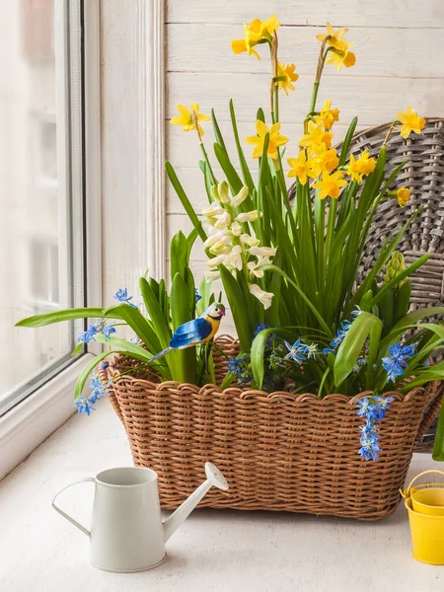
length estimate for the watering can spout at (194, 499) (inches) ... 3
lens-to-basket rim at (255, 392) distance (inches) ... 48
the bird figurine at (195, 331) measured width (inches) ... 1
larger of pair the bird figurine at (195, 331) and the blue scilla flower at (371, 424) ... bird figurine
